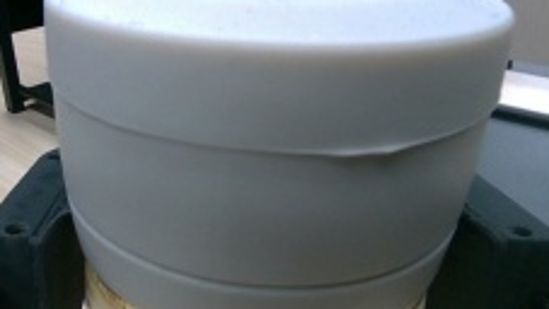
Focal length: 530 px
> Depth reading at the white lid at (x=276, y=131)?
A. 2.1 inches
B. 3.4 inches
A
> How far away does the point at (x=276, y=196) sit from the point where this was shot?
A. 2.2 inches
B. 0.5 inches
C. 0.8 inches
D. 1.3 inches
A
> what is distance of the point at (x=172, y=187) to the camera
A. 1.6 inches
B. 3.2 inches
C. 2.2 inches
C
> I'd like the distance from the camera to the point at (x=547, y=109).
A. 36.0 inches
B. 16.7 inches
B
> Between the white lid at (x=276, y=131) and the point at (x=172, y=187), how far is it in inches?
0.5 inches
> How far does the camera sit from the point at (x=226, y=293)?
A. 6.8 inches
B. 1.5 inches
C. 4.1 inches
D. 2.4 inches
D
